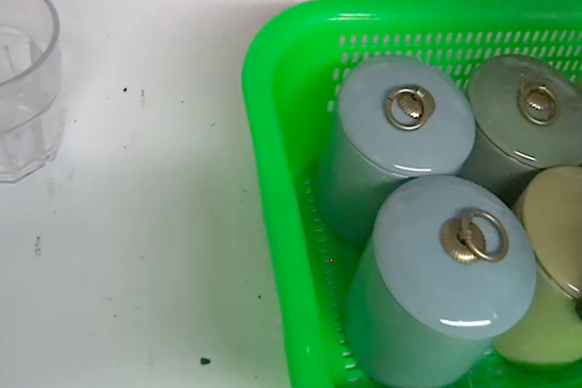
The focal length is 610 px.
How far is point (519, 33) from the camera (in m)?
0.394
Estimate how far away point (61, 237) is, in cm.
35.1
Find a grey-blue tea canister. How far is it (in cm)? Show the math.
Pixel: (441, 290)
Endpoints: (362, 258), (520, 319)
Size in the image = √((520 − 362)² + (319 − 258)²) = 169 px
True size ≈ 7.1 cm
Depth = focal length × true size ÷ size in the image = 610 × 7.1 ÷ 169 = 25.6 cm
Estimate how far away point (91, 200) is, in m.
0.368
